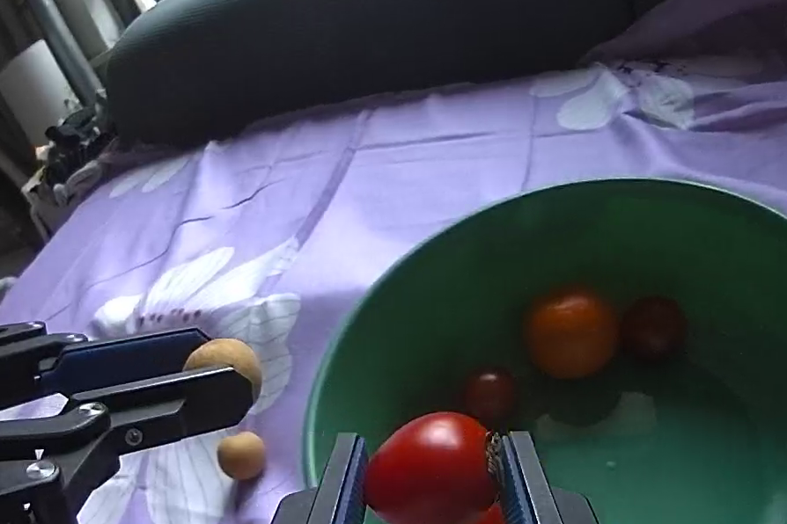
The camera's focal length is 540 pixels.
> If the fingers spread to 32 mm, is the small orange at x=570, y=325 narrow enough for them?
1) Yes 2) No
2) No
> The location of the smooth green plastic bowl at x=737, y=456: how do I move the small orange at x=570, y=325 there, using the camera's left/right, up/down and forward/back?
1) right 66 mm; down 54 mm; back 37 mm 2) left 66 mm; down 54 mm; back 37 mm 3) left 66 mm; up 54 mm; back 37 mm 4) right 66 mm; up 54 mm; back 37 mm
1) right 66 mm; down 54 mm; back 37 mm
